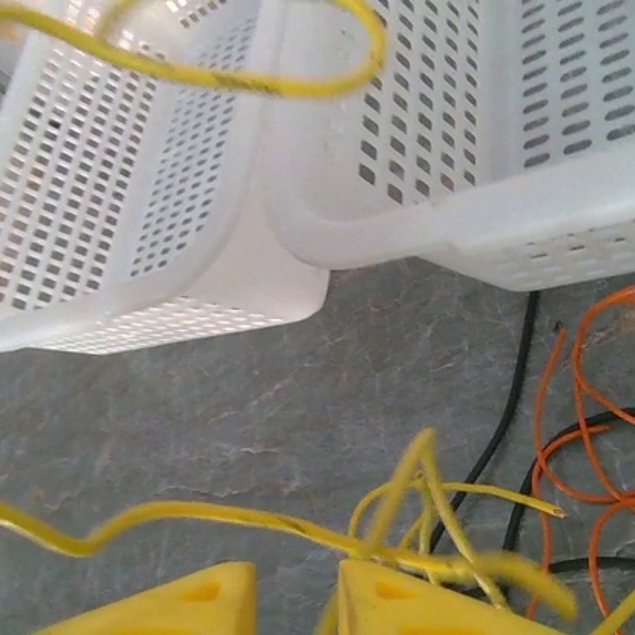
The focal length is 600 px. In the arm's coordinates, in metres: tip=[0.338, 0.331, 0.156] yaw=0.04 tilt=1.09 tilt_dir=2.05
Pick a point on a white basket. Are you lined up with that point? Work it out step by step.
White basket: at (537, 144)
Going straight down, the gripper lands at: (573, 629)
Error right in the image ≈ 0.027 m (as if seen from straight overhead; perspective puts the point's pixel left of the landing spot)
Error up in the image ≈ 0.182 m
Image right, in the arm's axes = (cos(yaw), sin(yaw)) = (cos(0.04), sin(0.04)) = (0.999, 0.040)
Image up, in the arm's axes = (-sin(yaw), cos(yaw)) = (-0.040, 0.999)
Move = error right · image right + error up · image up = 0.027 · (0.999, 0.040) + 0.182 · (-0.040, 0.999) = (0.020, 0.183) m
Goal = tip + move = (0.338, 0.331) + (0.020, 0.183) = (0.358, 0.514) m
Distance to move = √(0.020² + 0.183²) = 0.184 m
Lined up (within 0.02 m)? 0.184 ≥ 0.02, so no
